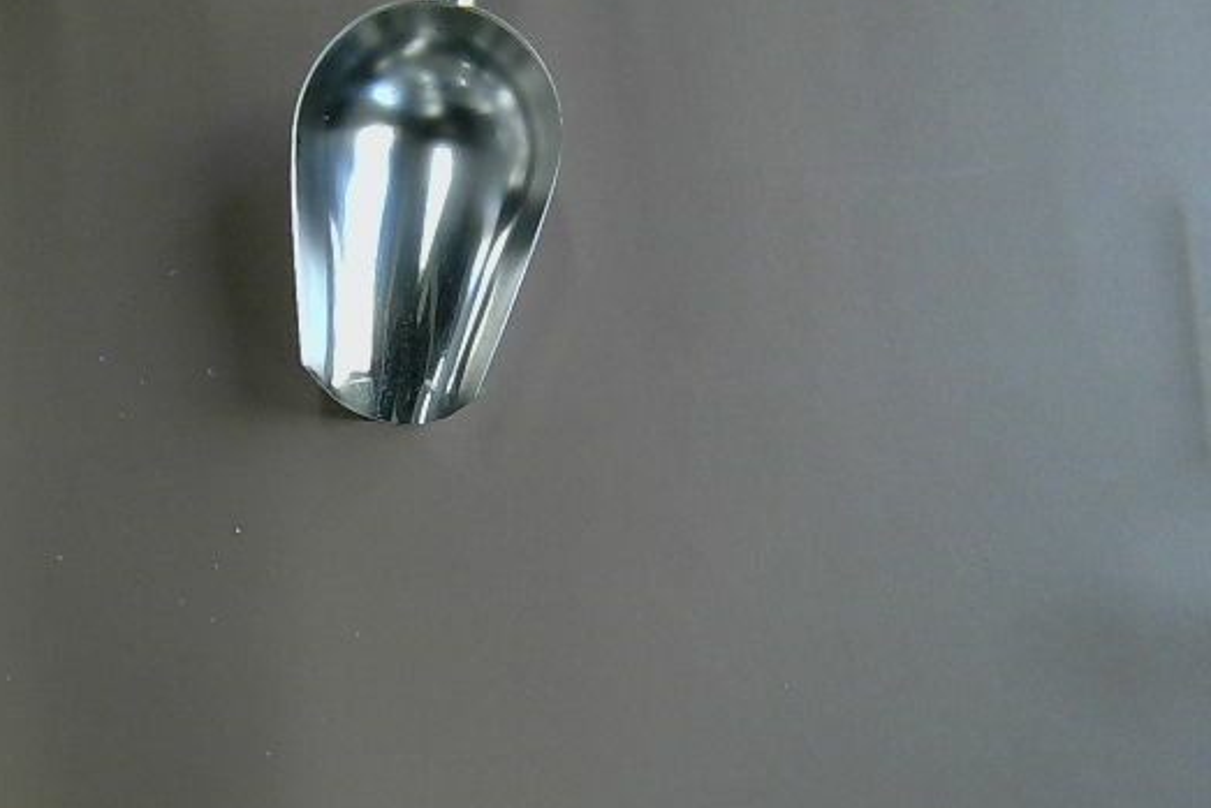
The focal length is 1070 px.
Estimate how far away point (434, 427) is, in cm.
41.5
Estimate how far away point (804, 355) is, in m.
0.413
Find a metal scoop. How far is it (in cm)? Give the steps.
Position in the image: (427, 114)
Edge pixels: (295, 200), (547, 200)
Apparent span = 547 - 295 = 252 px
Physical span: about 9.2 cm
Depth = focal length * physical span / apparent span = 1070 * 9.2 / 252 = 39.1 cm
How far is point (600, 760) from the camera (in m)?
0.406
